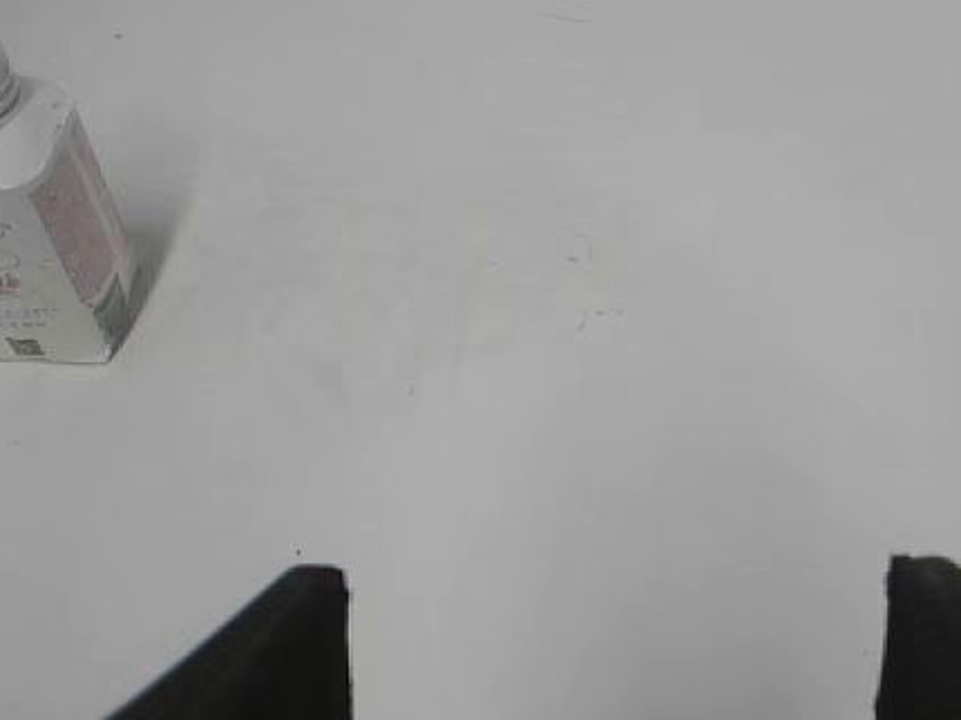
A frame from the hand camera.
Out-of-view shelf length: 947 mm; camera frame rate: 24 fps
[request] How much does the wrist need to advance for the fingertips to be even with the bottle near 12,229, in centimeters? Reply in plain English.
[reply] The gripper's remaining advance to be level with the bottle near 12,229 is 26.8 cm.
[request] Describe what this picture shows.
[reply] A mostly bare, pale grey-white surface with a few small marks, a white bottle with a pinkish side panel partly in view at the left, and two dark gripper fingers at the bottom.
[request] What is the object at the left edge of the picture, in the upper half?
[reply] A white bottle with printed labels
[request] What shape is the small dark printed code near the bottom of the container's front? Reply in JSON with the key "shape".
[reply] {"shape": "square"}
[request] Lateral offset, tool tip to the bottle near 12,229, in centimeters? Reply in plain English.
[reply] Laterally, the bottle near 12,229 lies away from the gripper tips by 19.9 cm left.
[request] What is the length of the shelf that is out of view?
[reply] The out-of-view shelf is 947 mm long.
